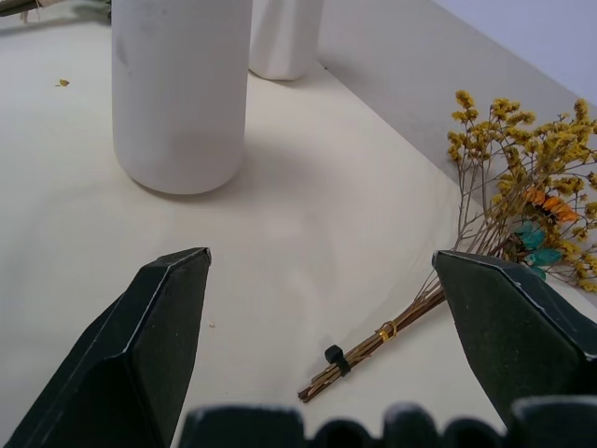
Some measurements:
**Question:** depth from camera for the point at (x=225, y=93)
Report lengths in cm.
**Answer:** Approximately 18.9 centimeters

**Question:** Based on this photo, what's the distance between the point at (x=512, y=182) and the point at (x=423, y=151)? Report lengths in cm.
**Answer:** Approximately 8.7 centimeters

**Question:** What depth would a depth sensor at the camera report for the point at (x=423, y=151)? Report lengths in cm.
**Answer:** Approximately 34.5 centimeters

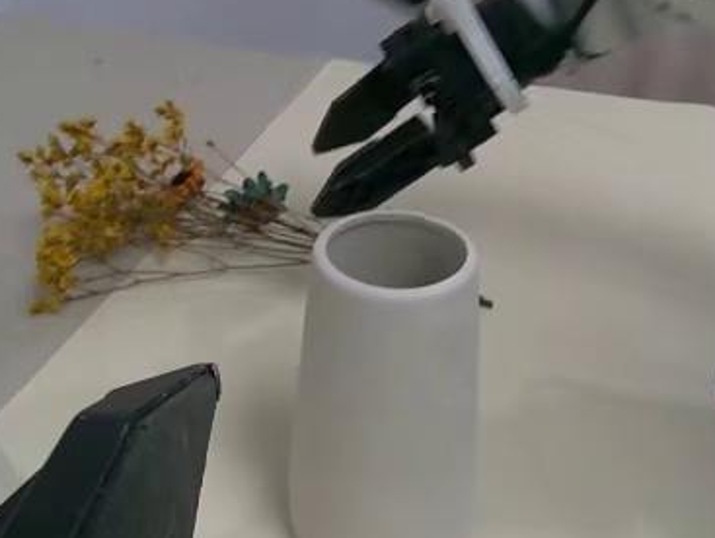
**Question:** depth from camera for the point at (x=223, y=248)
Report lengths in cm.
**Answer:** Approximately 50.7 centimeters

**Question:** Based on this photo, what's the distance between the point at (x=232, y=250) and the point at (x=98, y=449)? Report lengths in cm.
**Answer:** Approximately 43.9 centimeters

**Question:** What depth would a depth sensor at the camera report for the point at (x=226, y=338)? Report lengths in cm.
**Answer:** Approximately 43.8 centimeters

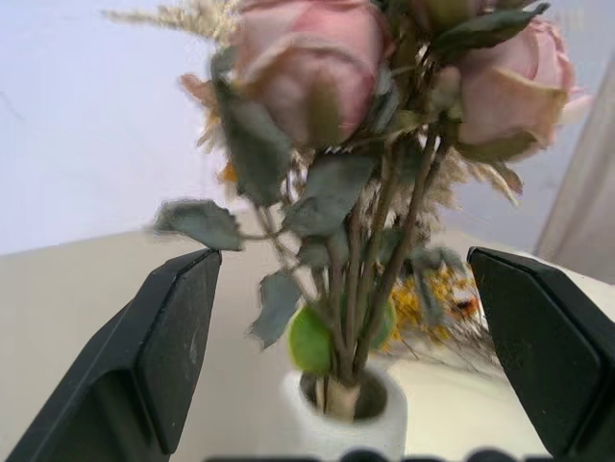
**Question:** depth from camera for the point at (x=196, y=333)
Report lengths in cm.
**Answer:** Approximately 8.4 centimeters

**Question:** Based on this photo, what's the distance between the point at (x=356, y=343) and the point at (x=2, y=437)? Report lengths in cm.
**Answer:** Approximately 26.5 centimeters

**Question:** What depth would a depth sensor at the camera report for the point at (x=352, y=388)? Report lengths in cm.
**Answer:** Approximately 12.9 centimeters

